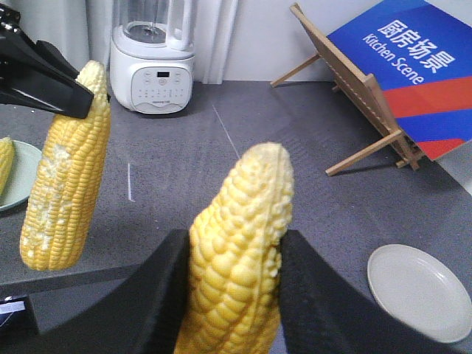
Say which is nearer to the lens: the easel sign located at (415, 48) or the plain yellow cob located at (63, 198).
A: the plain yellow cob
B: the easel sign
A

